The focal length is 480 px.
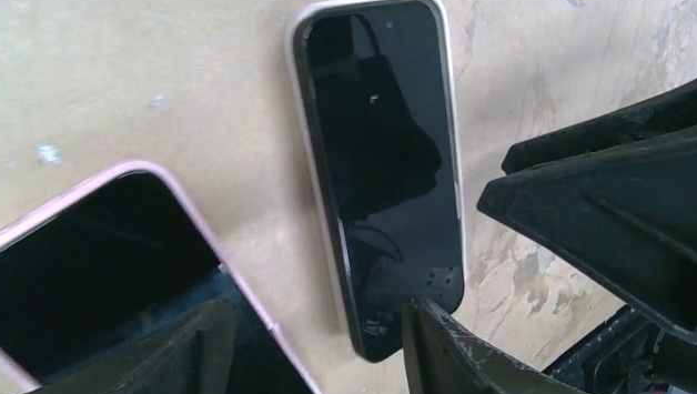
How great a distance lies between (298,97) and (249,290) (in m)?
0.078

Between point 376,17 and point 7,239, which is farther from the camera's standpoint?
point 376,17

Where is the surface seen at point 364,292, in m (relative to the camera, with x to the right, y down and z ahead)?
(0.007, 0.043, 0.214)

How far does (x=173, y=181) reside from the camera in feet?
0.525

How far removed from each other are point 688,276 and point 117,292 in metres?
0.184

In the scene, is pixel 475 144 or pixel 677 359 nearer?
pixel 475 144

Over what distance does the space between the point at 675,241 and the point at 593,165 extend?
0.033m

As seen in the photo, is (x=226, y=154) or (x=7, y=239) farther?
(x=226, y=154)

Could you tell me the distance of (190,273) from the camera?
0.167 meters

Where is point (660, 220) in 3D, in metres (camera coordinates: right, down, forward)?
(0.097, 0.007, 0.148)

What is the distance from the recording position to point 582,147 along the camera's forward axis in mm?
192

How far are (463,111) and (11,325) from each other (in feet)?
0.678

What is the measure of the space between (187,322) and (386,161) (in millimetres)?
119

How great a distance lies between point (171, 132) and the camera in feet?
0.549

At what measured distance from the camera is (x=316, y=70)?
18.0cm

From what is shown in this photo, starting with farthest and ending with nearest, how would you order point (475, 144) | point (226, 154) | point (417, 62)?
point (475, 144) → point (417, 62) → point (226, 154)

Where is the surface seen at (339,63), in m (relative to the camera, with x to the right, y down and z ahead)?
(-0.004, -0.050, 0.185)

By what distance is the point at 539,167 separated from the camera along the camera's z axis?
0.167m

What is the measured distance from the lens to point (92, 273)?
149 millimetres

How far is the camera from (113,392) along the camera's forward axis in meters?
0.074

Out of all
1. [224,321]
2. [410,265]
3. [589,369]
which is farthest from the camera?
[589,369]

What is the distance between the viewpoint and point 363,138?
20.0cm

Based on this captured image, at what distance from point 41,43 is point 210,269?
3.44 inches
